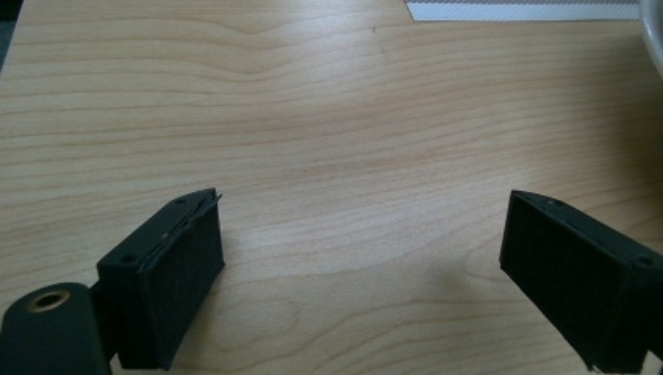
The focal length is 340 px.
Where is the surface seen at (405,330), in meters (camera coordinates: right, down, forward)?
(0.022, 0.042, 0.099)

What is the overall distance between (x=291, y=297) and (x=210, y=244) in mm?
32

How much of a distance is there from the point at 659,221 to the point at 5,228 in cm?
22.2

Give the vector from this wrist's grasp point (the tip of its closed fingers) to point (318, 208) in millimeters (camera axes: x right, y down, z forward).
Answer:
(-14, 0, 1)

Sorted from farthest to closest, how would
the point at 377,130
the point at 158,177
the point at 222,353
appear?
the point at 377,130 → the point at 158,177 → the point at 222,353

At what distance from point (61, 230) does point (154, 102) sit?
53 mm

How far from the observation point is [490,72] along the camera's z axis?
0.157 meters

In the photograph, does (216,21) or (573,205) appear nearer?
(573,205)

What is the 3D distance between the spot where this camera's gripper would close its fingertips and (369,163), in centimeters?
2.0

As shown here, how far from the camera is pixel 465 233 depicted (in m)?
0.116

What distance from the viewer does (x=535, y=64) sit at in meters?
0.164

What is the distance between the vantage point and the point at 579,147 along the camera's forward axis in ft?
0.465

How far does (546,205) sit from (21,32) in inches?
7.63

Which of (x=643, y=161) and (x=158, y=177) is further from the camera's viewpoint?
(x=643, y=161)

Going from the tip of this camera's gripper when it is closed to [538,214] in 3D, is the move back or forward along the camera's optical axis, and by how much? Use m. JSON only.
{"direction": "back", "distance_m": 0.035}

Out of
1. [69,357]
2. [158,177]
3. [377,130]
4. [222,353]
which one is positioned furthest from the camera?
[377,130]

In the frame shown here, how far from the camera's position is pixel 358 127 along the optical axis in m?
0.132

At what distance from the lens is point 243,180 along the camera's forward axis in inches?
4.55

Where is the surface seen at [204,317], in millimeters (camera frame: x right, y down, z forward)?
(-36, 36, 94)

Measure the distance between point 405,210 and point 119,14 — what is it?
0.146m

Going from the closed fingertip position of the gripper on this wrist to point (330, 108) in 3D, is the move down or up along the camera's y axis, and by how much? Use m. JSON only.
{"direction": "up", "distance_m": 0.039}

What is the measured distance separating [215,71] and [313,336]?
107 millimetres

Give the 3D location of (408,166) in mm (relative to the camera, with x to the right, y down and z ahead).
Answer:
(29, -8, 126)

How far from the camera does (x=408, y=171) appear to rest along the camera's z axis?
0.412 ft

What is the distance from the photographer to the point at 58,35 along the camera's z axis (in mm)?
136

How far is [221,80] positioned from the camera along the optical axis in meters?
0.135

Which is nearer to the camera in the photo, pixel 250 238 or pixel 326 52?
pixel 250 238
